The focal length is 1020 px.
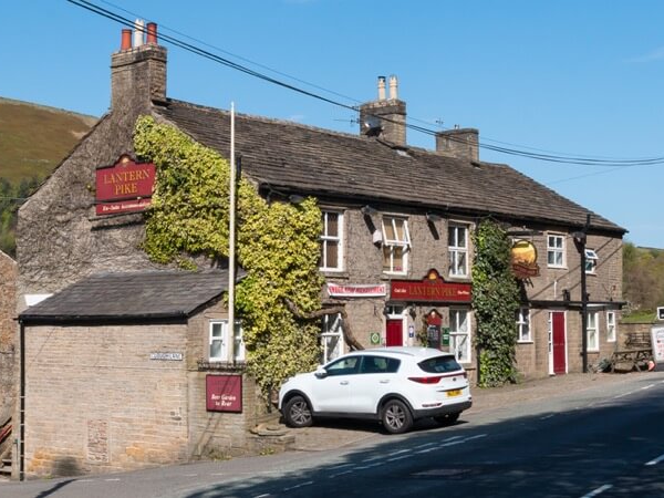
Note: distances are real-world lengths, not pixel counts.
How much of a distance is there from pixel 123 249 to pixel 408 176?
31.5 ft

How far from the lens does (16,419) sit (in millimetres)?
28338

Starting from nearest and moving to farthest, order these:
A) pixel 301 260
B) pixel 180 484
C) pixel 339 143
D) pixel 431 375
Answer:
pixel 180 484
pixel 431 375
pixel 301 260
pixel 339 143

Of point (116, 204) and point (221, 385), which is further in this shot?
point (116, 204)

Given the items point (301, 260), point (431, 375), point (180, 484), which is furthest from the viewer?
point (301, 260)

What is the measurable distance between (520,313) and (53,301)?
15820mm

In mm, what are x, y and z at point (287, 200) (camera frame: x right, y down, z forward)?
(-1187, -1275, 27073)

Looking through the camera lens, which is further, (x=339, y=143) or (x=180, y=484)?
(x=339, y=143)

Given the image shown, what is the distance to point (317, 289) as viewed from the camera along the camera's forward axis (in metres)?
27.3

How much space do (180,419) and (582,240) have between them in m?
19.4

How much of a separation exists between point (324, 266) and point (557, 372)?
41.7 ft

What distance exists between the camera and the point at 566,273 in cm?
3740

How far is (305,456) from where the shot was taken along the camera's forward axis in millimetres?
19849

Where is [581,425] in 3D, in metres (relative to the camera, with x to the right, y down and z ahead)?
(5.07, 3.59, 20.73)

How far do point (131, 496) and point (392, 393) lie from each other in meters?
7.21

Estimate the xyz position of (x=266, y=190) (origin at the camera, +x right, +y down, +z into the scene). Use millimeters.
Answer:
(-1711, -1510, 26562)

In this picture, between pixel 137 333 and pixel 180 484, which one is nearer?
pixel 180 484

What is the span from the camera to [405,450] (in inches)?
743

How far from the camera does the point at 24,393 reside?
2815 cm

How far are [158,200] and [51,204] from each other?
494 cm

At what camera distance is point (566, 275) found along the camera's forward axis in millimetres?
37400

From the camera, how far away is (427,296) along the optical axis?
3118 cm

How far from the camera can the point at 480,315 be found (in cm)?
3327
